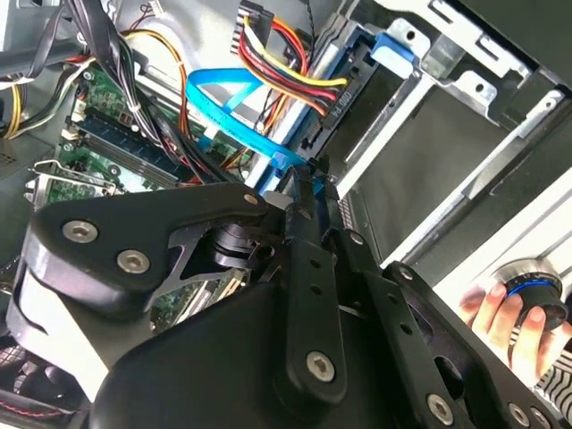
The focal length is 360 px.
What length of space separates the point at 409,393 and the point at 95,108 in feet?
1.050

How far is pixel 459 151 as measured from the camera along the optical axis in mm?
198

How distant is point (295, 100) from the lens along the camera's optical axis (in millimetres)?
163

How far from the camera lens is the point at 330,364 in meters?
0.065

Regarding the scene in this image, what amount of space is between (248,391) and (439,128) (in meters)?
0.223

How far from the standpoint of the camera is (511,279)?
373 millimetres

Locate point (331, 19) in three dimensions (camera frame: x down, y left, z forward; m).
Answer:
(-0.136, -0.033, 0.247)

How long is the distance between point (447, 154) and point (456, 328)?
0.139m

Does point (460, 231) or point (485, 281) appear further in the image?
point (485, 281)

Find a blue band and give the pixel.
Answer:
(222, 120)

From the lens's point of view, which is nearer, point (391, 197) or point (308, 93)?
point (308, 93)

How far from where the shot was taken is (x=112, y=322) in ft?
0.219

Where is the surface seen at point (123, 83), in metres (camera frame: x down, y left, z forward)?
(-0.081, 0.100, 0.219)

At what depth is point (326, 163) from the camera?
0.161 m

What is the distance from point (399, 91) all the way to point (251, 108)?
17.6 centimetres

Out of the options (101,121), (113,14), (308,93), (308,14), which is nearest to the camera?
(308,93)

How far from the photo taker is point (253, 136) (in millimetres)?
163

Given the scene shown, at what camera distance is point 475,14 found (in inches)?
4.66
